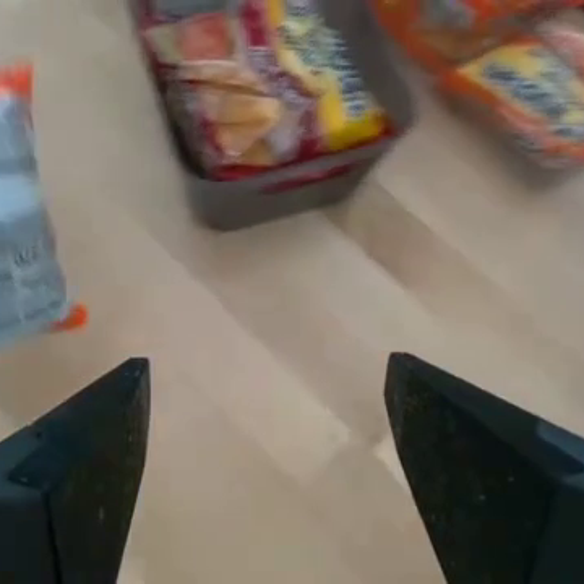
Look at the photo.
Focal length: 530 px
which way do i move the gripper sideways to get away from the red-and-yellow Maruchan noodle packet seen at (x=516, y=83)? Answer: Left
is the grey bin seen at (x=242, y=203) down or up from the red-and-yellow Maruchan noodle packet in the frame Answer: Down
In the frame, is the red-and-yellow Maruchan noodle packet to the right or to the left of the grey bin seen at (x=242, y=203)? Answer: Right
